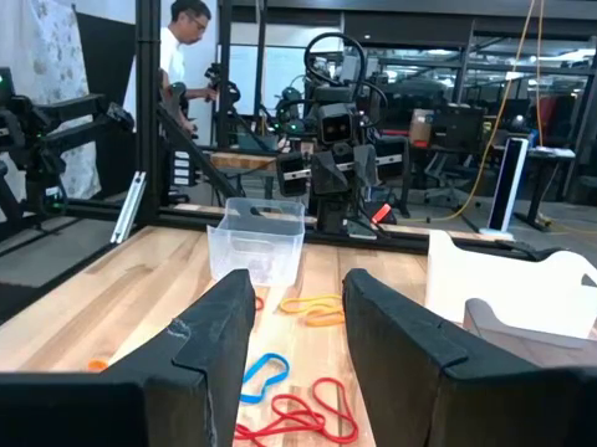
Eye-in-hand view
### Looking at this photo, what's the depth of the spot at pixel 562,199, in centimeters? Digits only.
488.4

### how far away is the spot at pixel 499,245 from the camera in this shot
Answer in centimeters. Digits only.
79.9

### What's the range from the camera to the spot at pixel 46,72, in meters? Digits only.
1.982

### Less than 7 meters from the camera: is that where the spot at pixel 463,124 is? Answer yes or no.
yes

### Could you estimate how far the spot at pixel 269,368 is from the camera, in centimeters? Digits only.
40.0

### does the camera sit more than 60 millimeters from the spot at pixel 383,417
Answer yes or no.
yes

